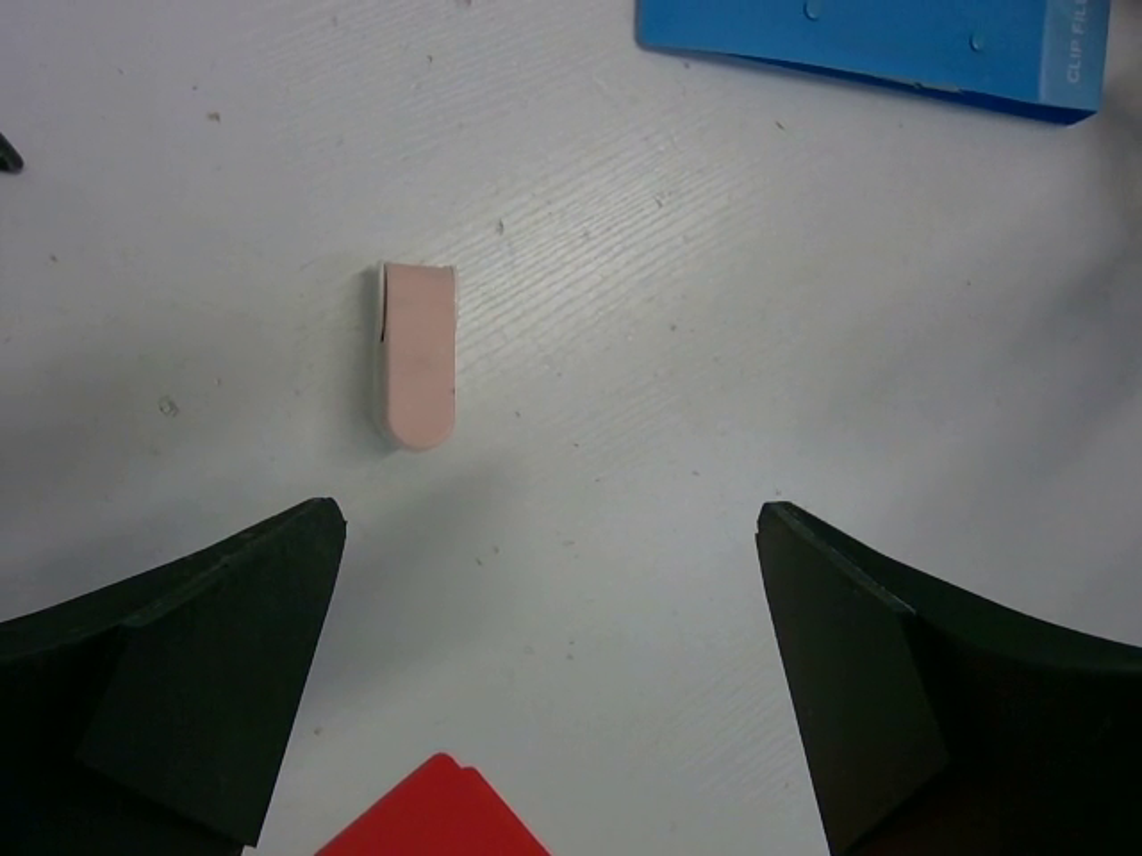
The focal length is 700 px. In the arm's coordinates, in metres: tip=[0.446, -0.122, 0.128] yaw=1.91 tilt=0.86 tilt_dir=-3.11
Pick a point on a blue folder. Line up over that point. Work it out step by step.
Blue folder: at (1025, 57)
Going straight down, the gripper lands at: (456, 457)
Offset right in the image ≈ 0.261 m
Offset up in the image ≈ 0.175 m
Image right, in the arm's axes = (cos(yaw), sin(yaw)) = (cos(1.91), sin(1.91)) = (-0.333, 0.943)
Image up, in the arm's axes = (-sin(yaw), cos(yaw)) = (-0.943, -0.333)
Move = offset right × image right + offset up × image up = 0.261 × (-0.333, 0.943) + 0.175 × (-0.943, -0.333) = (-0.252, 0.188) m
Goal = tip + move = (0.446, -0.122) + (-0.252, 0.188) = (0.194, 0.066) m
Distance to move = √((-0.252)² + 0.188²) = 0.314 m
Lined up to begin with (within 0.02 m)? 0.314 ≥ 0.02, so no
